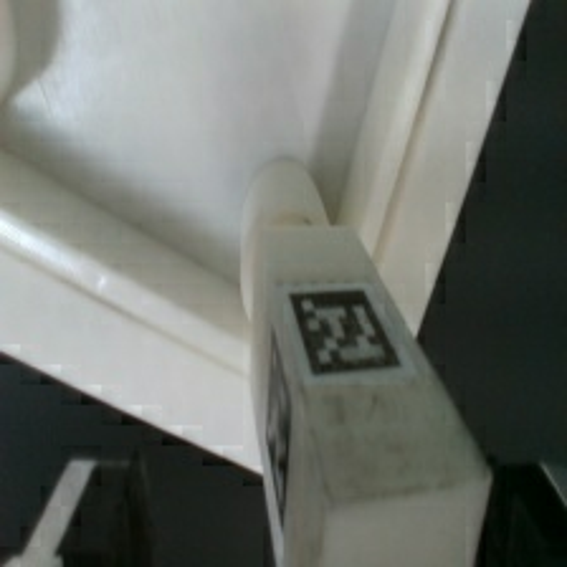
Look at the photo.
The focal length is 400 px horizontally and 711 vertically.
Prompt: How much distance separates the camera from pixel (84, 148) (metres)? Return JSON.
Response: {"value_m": 0.140}

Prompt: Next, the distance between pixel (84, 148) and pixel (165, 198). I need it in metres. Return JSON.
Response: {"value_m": 0.028}

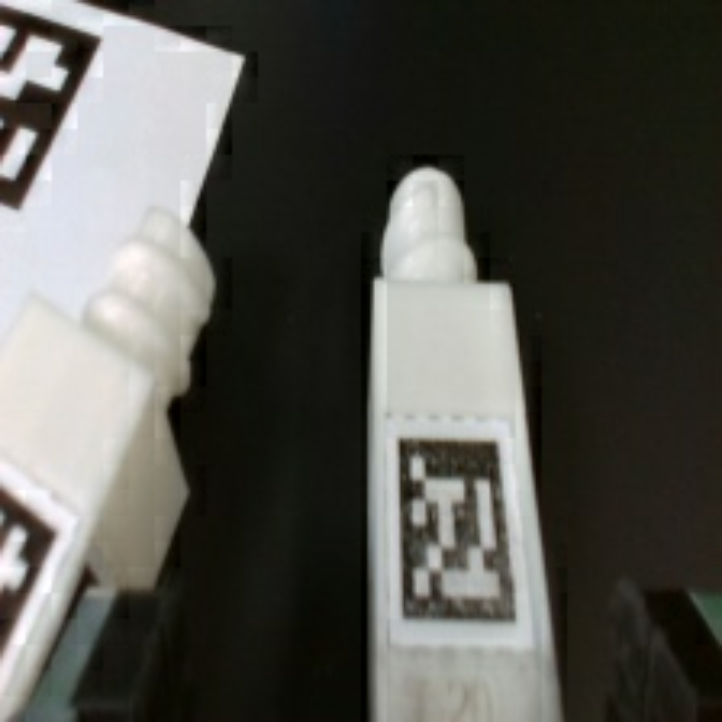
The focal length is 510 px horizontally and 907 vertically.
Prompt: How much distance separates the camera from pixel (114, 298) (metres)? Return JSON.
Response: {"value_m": 0.114}

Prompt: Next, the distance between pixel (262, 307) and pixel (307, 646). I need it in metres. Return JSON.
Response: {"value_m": 0.057}

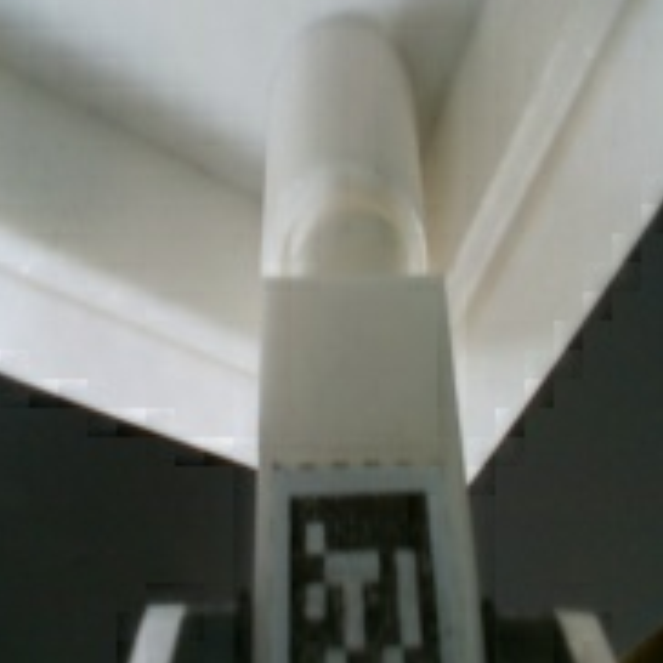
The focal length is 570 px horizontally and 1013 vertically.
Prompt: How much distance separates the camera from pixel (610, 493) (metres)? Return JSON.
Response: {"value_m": 0.204}

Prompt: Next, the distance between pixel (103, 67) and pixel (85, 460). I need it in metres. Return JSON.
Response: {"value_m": 0.098}

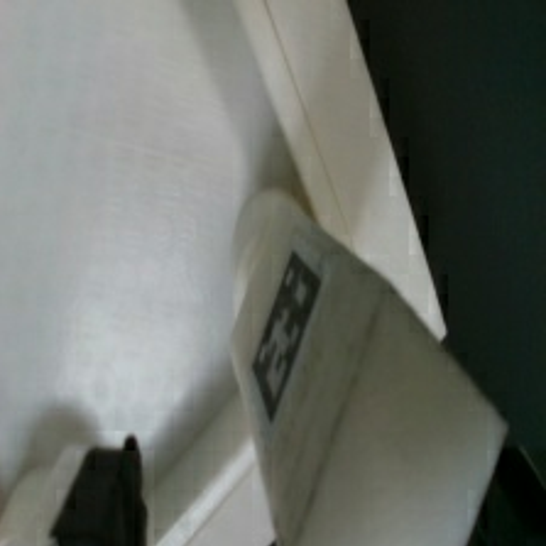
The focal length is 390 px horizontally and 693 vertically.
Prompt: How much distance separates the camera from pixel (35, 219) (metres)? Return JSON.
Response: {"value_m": 0.141}

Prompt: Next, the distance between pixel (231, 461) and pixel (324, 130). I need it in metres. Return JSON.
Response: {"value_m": 0.074}

